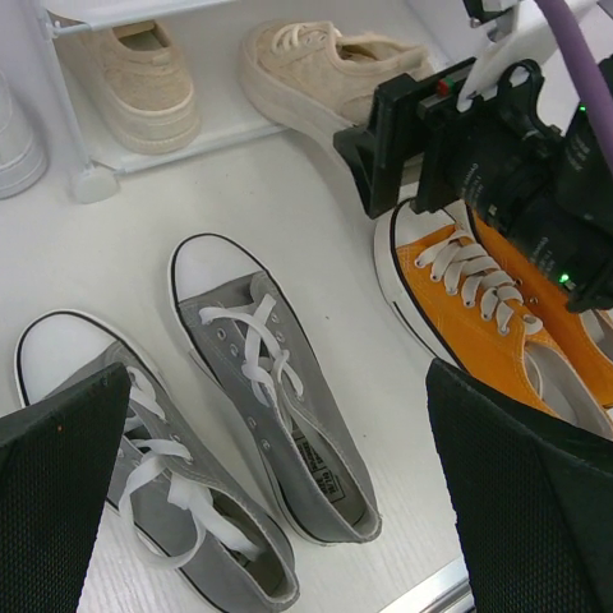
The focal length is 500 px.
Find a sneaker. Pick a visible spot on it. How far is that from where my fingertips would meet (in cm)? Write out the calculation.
Where the fingertips would meet: at (273, 372), depth ~ 14.9 cm
Sneaker: at (128, 67), depth ~ 39.4 cm
Ahead = object depth - fingertip depth = 39.4 - 14.9 = 24.5 cm
Right of the fingertips ~ -11.8 cm
Down from the fingertips ~ -21.1 cm
Straight-line distance = sqrt(ahead**2 + right**2 + down**2) = sqrt(24.5**2 + (-11.8)**2 + (-21.1)**2) = 34.4 cm
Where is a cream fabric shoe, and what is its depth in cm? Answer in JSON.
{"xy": [310, 77], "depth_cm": 39.6}
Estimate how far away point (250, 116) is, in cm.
47.4
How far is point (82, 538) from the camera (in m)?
0.114
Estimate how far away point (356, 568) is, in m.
0.351
